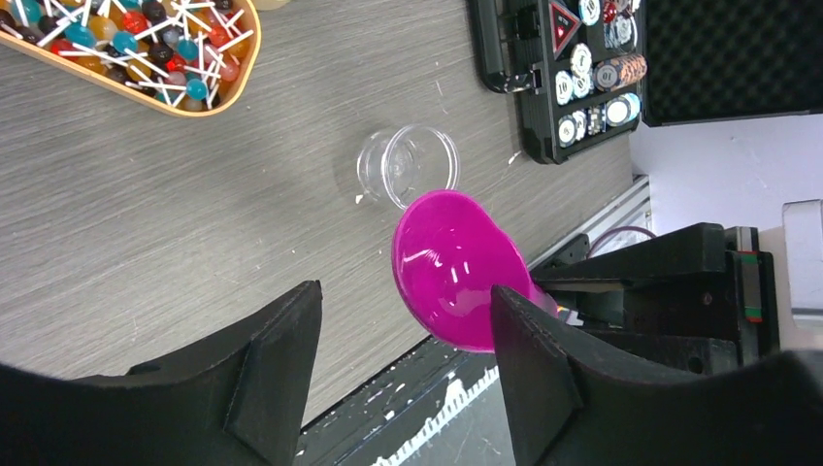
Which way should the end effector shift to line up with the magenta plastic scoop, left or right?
right
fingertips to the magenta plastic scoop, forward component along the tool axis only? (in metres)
0.036 m
